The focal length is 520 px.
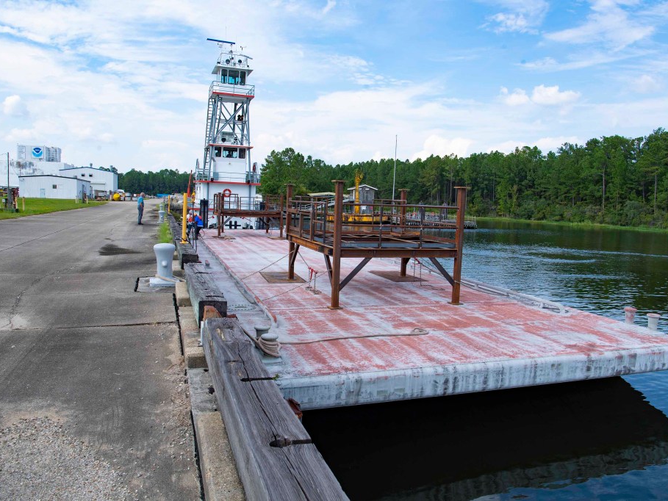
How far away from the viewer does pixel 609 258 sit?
33.5 metres

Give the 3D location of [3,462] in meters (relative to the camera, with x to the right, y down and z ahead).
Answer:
(-2.60, 1.67, 4.11)

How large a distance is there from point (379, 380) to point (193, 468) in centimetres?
269

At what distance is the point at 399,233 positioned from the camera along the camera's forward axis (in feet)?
43.2

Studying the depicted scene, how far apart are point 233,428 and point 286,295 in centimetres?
733

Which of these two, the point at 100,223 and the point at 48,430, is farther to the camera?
the point at 100,223

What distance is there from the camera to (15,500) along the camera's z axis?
3657mm

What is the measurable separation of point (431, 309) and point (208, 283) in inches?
178

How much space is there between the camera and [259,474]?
2.88 m

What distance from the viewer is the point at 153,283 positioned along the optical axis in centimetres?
1097

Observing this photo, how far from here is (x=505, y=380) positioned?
6829mm

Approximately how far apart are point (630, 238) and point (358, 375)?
193 ft

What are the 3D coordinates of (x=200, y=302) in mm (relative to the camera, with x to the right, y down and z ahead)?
(-1656, 645, 6495)

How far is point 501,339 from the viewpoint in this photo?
26.4 feet

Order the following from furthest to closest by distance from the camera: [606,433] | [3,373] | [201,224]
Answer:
1. [201,224]
2. [606,433]
3. [3,373]

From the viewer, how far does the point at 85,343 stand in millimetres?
7057

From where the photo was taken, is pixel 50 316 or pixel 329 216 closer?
pixel 50 316

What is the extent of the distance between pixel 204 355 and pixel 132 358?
1.26 meters

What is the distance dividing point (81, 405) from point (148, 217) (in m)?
35.9

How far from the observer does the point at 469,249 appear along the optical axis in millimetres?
39559

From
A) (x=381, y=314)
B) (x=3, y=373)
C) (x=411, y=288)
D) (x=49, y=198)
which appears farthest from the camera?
(x=49, y=198)

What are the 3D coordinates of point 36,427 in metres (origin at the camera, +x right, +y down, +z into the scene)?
(-2.65, 1.58, 4.65)

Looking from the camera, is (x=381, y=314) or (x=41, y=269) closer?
(x=381, y=314)
